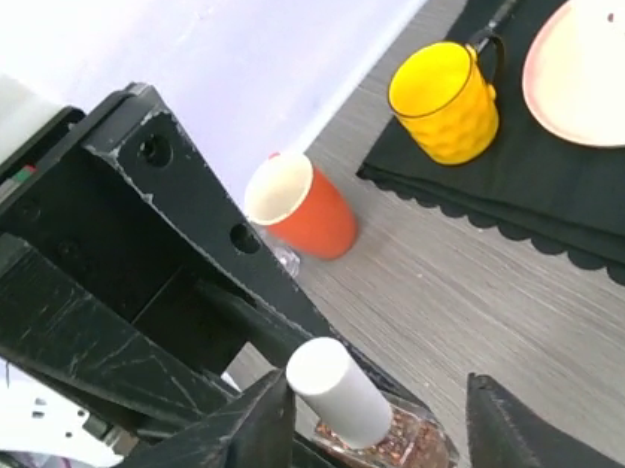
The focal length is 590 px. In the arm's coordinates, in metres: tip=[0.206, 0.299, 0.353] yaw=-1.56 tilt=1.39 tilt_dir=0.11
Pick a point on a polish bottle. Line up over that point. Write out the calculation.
Polish bottle: at (393, 443)
Where the gripper would land: (379, 387)
Error right in the image ~ -0.005 m, ignoring height (the point only appears right of the landing spot because of the viewpoint)
Error up in the image ~ -0.010 m
Image right, in the arm's axes = (cos(yaw), sin(yaw)) = (cos(-1.56), sin(-1.56)) = (0.011, -1.000)
Image up, in the arm's axes = (-sin(yaw), cos(yaw)) = (1.000, 0.011)
Move = error right * image right + error up * image up = -0.005 * (0.011, -1.000) + (-0.010) * (1.000, 0.011) = (-0.010, 0.005) m
New position = tip + move = (0.206, 0.299) + (-0.010, 0.005) = (0.196, 0.304) m
Distance to move = sqrt((-0.010)**2 + 0.005**2) = 0.011 m
Lined up before moving (within 0.02 m)? 0.011 < 0.02, so yes
